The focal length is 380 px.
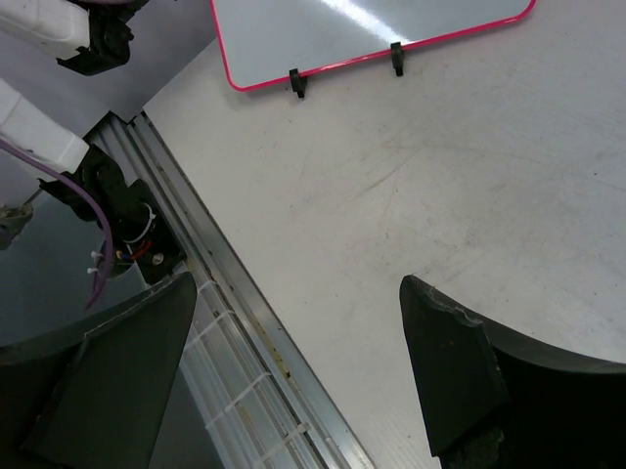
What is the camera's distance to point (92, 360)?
8.1 centimetres

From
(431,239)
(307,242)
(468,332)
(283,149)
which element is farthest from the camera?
(283,149)

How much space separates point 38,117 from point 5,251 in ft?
1.457

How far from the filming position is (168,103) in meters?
0.707

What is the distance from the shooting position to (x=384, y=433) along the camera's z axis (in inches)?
13.93

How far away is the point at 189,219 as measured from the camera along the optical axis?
0.573 metres

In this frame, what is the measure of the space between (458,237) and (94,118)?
726 millimetres

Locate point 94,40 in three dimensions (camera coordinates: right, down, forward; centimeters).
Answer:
(-29.1, -26.6, 50.2)

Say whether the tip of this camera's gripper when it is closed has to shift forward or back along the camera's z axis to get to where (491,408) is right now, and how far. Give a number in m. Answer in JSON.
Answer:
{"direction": "back", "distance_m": 0.075}

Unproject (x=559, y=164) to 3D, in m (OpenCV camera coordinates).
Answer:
(0.250, -0.077, 0.384)

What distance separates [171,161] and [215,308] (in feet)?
0.957

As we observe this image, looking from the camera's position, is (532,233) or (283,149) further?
(283,149)

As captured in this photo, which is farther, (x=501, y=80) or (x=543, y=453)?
(x=501, y=80)

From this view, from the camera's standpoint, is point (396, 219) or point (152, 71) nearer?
point (396, 219)

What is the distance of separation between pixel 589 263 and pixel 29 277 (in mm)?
824

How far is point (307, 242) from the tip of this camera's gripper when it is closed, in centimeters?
31.9

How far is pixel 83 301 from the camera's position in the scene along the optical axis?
0.591m

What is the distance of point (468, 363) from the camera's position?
0.280 feet

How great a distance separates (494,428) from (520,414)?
1.2cm

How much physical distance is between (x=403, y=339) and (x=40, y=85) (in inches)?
29.08

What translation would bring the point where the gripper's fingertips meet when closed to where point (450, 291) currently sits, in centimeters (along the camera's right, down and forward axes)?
(14.2, 3.4, 23.0)

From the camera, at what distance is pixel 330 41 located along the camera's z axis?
529 mm

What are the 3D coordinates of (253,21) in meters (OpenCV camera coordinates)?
(-0.090, -0.331, 0.572)

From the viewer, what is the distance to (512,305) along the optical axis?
1.156 ft

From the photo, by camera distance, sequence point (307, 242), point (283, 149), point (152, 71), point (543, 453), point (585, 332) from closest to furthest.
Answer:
point (543, 453) < point (585, 332) < point (307, 242) < point (283, 149) < point (152, 71)

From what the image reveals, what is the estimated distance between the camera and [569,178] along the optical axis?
1.230 feet

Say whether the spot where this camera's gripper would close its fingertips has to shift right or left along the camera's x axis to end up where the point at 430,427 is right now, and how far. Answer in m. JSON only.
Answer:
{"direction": "right", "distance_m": 0.041}
